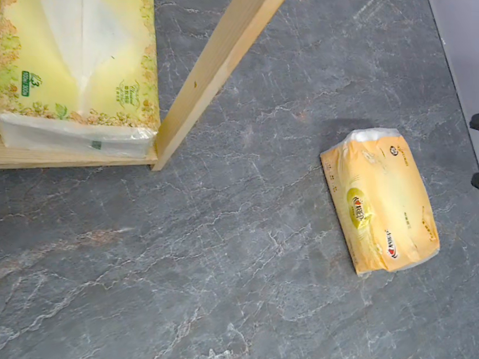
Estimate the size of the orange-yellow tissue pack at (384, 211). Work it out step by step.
Actual size ≈ 13.6 cm
Edge pixels: (359, 130), (402, 268)
Size in the image = √((402 - 359)² + (268 - 130)²) = 145 px
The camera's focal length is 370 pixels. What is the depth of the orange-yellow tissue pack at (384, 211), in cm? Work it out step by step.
Distance from the camera = focal length × actual size / size in the image = 370 × 13.6 / 145 = 34.7 cm
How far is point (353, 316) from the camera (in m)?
0.373
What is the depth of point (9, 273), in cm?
25.0
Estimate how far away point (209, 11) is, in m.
0.384
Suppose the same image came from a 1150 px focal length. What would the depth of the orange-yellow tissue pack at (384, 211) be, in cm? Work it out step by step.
Distance from the camera = focal length × actual size / size in the image = 1150 × 13.6 / 145 = 107.9 cm
